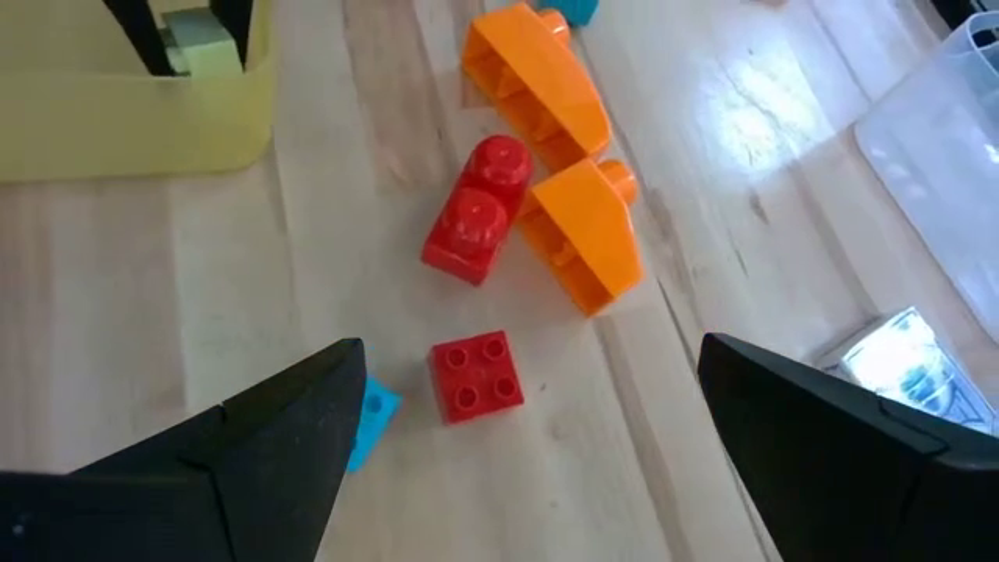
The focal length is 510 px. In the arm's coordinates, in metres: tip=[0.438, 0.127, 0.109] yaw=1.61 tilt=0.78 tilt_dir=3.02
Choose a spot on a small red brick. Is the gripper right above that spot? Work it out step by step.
Small red brick: pixel (475, 377)
Where the gripper would land: (477, 432)
Offset right in the image ≈ -0.004 m
Offset up in the image ≈ 0.019 m
Image right, in the arm's axes = (cos(yaw), sin(yaw)) = (cos(1.61), sin(1.61)) = (-0.039, 0.999)
Image up, in the arm's axes = (-sin(yaw), cos(yaw)) = (-0.999, -0.039)
Move = offset right × image right + offset up × image up = -0.004 × (-0.039, 0.999) + 0.019 × (-0.999, -0.039) = (-0.019, -0.005) m
Target = tip + move = (0.438, 0.127) + (-0.019, -0.005) = (0.419, 0.122) m
Length of the move = √((-0.019)² + (-0.005)²) = 0.01965 m
Lined up (within 0.02 m)? 0.01965 < 0.02, so yes
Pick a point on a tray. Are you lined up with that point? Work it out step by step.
Tray: pixel (127, 108)
Where the gripper would land: (477, 432)
Offset right in the image ≈ -0.137 m
Offset up in the image ≈ 0.101 m
Image right, in the arm's axes = (cos(yaw), sin(yaw)) = (cos(1.61), sin(1.61)) = (-0.039, 0.999)
Image up, in the arm's axes = (-sin(yaw), cos(yaw)) = (-0.999, -0.039)
Move = offset right × image right + offset up × image up = -0.137 × (-0.039, 0.999) + 0.101 × (-0.999, -0.039) = (-0.096, -0.141) m
Target = tip + move = (0.438, 0.127) + (-0.096, -0.141) = (0.342, -0.014) m
Length of the move = √((-0.096)² + (-0.141)²) = 0.171 m
Lined up (within 0.02 m)? 0.171 ≥ 0.02, so no
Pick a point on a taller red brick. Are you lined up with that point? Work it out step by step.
Taller red brick: pixel (478, 211)
Where the gripper would land: (477, 432)
Offset right in the image ≈ -0.007 m
Offset up in the image ≈ 0.085 m
Image right, in the arm's axes = (cos(yaw), sin(yaw)) = (cos(1.61), sin(1.61)) = (-0.039, 0.999)
Image up, in the arm's axes = (-sin(yaw), cos(yaw)) = (-0.999, -0.039)
Move = offset right × image right + offset up × image up = -0.007 × (-0.039, 0.999) + 0.085 × (-0.999, -0.039) = (-0.085, -0.010) m
Target = tip + move = (0.438, 0.127) + (-0.085, -0.010) = (0.353, 0.117) m
Length of the move = √((-0.085)² + (-0.010)²) = 0.086 m
Lined up (within 0.02 m)? 0.086 ≥ 0.02, so no
